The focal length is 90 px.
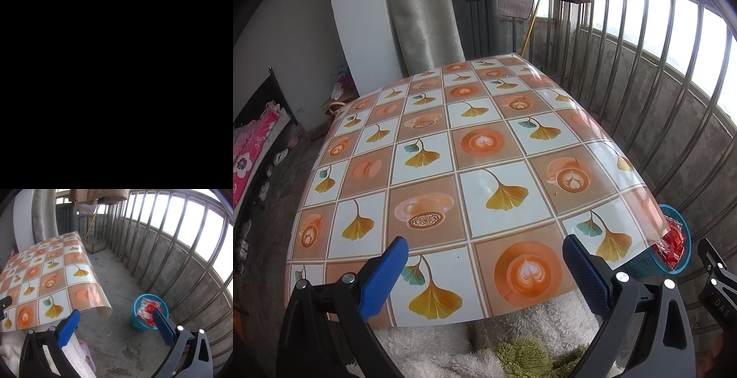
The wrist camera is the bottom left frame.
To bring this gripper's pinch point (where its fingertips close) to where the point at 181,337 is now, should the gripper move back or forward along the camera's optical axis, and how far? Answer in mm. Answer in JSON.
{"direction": "back", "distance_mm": 81}

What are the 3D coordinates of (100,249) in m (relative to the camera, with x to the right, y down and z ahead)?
(-0.240, -0.567, 1.352)

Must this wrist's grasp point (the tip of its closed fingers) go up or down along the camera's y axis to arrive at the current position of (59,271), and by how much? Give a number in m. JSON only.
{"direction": "up", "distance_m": 0.082}

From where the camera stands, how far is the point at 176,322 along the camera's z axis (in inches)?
25.97

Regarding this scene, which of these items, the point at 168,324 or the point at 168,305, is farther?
the point at 168,305

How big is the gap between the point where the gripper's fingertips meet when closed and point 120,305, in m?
0.634

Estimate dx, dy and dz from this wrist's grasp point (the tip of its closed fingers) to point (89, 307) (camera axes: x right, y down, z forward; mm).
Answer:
(-56, 10, 54)

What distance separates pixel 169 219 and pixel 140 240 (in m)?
0.437

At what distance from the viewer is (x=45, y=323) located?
5.52 inches

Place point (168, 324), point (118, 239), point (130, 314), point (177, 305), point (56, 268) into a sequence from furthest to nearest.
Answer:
point (118, 239), point (130, 314), point (177, 305), point (56, 268), point (168, 324)

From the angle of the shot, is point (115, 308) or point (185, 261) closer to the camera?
point (185, 261)

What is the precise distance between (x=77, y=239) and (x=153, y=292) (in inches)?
33.54

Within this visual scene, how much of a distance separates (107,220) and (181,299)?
5.398 ft

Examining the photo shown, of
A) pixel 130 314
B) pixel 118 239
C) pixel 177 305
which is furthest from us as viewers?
pixel 118 239

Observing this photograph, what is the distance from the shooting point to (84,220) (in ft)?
3.981

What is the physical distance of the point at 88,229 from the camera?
1.132m

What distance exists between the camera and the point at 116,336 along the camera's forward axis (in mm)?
563

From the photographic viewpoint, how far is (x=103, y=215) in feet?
4.150

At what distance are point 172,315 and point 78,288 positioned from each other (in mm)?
859

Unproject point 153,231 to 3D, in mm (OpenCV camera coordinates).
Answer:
(373, -535, 711)

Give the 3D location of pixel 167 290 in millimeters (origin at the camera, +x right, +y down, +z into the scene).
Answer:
(395, 39, 602)

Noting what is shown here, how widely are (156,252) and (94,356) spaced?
1.009 meters

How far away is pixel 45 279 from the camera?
224 millimetres

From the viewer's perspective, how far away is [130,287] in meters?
0.906

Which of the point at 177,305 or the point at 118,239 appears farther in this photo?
the point at 118,239

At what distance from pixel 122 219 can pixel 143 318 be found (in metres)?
1.202

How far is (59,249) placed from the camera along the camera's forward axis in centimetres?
36.3
